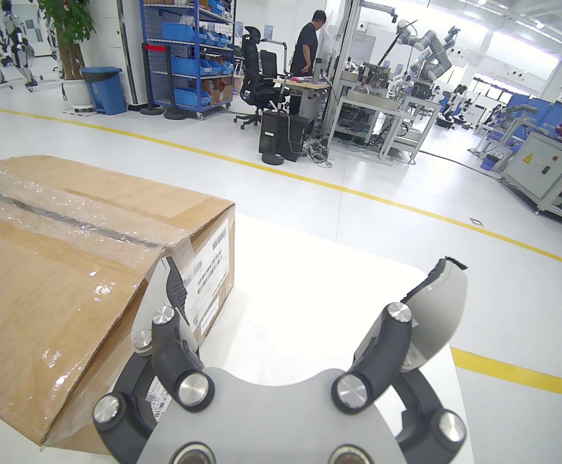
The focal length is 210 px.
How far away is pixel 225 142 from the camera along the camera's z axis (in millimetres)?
2446

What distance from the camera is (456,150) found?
12.155ft

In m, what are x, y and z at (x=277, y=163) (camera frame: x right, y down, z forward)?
(0.028, -0.726, 2.176)

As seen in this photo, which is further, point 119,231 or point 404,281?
point 404,281

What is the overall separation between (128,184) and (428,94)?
3675mm

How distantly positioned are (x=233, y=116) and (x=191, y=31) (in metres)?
1.117

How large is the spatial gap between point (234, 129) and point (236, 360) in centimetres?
298.0

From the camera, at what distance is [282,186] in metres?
1.887

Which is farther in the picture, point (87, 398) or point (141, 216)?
point (141, 216)

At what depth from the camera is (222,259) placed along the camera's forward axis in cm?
24.7

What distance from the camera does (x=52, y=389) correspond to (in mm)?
103

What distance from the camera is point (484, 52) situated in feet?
12.432

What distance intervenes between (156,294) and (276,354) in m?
0.254

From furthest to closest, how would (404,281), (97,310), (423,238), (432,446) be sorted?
(423,238), (404,281), (97,310), (432,446)

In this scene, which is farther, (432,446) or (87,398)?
(87,398)

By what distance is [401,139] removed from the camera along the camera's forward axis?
296.8cm

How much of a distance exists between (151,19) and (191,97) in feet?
3.097

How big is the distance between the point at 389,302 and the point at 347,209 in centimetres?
145.9

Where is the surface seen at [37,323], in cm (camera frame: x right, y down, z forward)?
(-14.6, 5.4, 12.3)

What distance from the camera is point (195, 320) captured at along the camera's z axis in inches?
9.37

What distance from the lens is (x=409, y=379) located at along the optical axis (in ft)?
0.244

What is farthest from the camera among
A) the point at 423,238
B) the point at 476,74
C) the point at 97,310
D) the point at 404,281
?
the point at 476,74

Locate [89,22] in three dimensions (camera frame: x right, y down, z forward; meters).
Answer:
(-2.092, -2.430, 2.093)
